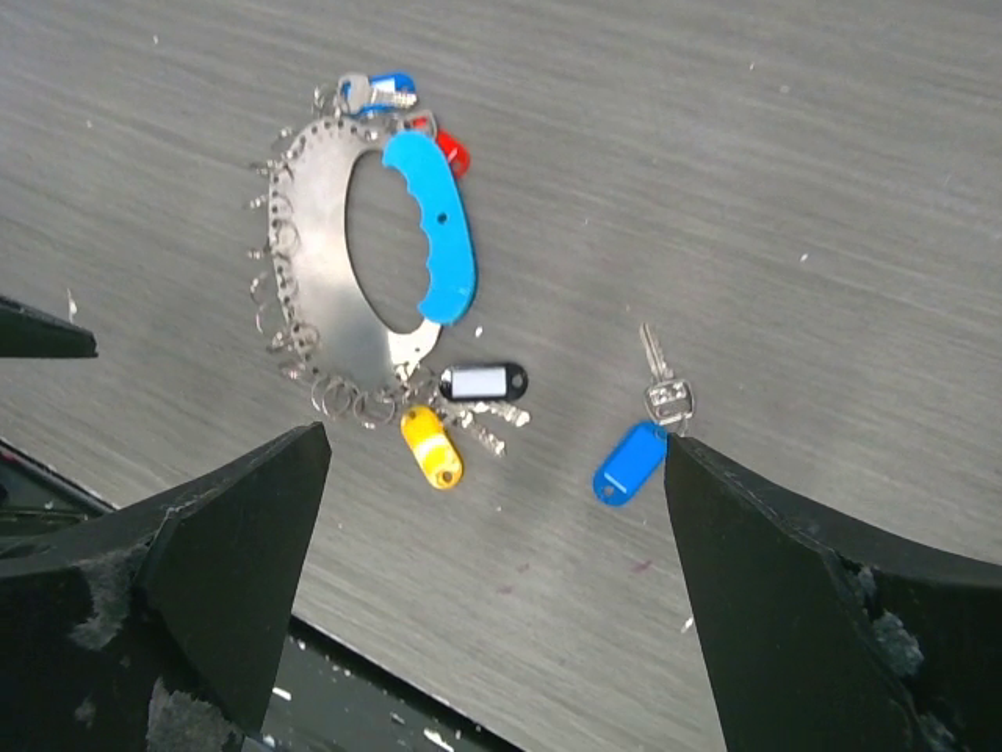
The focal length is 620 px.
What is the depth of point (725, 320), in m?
0.314
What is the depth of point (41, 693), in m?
0.062
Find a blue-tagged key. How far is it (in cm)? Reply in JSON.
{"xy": [620, 477], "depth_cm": 31.4}
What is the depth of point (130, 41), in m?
0.412
